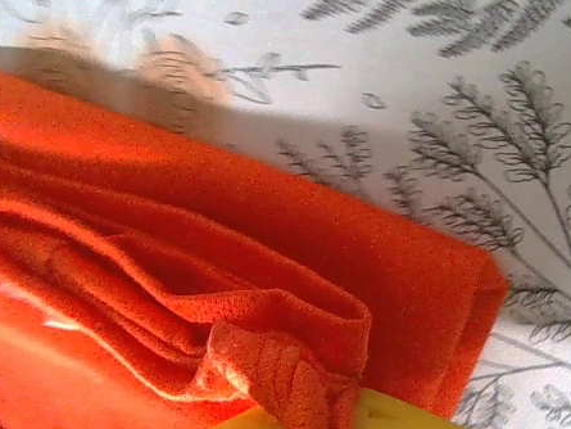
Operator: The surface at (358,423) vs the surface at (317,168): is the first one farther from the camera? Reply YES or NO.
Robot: NO
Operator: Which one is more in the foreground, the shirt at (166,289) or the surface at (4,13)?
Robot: the shirt at (166,289)
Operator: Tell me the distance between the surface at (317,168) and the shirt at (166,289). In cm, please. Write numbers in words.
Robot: four centimetres
